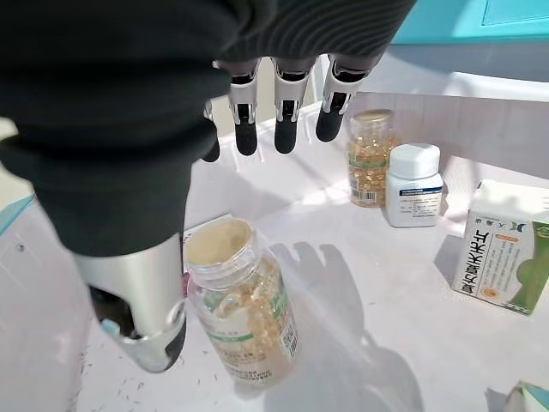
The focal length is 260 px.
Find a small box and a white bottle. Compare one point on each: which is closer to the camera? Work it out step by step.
Small box: at (502, 257), depth ≈ 15.3 cm
White bottle: at (413, 184), depth ≈ 22.7 cm
Compare the depths: 15.3 < 22.7
Closer to the camera: small box
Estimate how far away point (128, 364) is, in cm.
20.4
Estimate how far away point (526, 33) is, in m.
0.127
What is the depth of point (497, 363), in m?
0.145
